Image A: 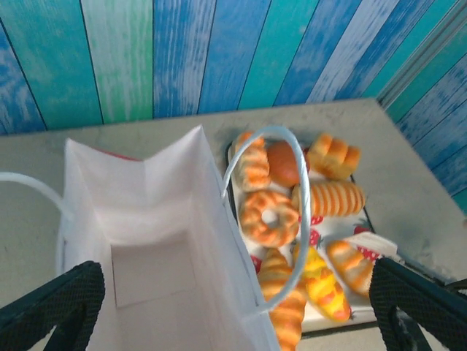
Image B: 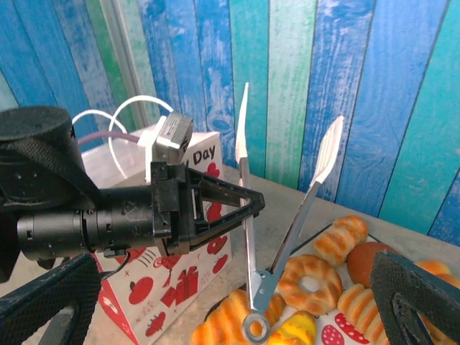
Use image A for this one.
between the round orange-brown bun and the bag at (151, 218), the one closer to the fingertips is the bag.
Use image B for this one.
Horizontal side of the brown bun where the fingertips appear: left
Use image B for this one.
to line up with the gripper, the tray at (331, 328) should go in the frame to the left.
